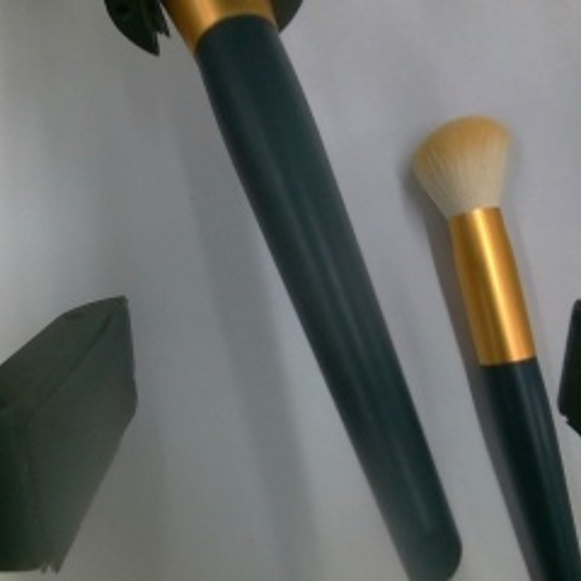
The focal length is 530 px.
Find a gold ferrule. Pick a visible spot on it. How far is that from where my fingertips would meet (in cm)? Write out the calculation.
Where the fingertips would meet: at (340, 319), depth: about 11.2 cm
Gold ferrule: at (482, 255), depth: about 15.6 cm
Forward = object depth - fingertip depth = 15.6 - 11.2 = 4.4 cm
Right of the fingertips: about 4.6 cm
Down from the fingertips: about -1.6 cm
Distance = sqrt(forward^2 + right^2 + down^2) = sqrt(4.4^2 + 4.6^2 + (-1.6)^2) = 6.6 cm
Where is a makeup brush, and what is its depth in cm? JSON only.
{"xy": [461, 153], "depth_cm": 15.4}
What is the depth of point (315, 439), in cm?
16.9
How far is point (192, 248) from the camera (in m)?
0.179
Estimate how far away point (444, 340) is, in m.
0.171
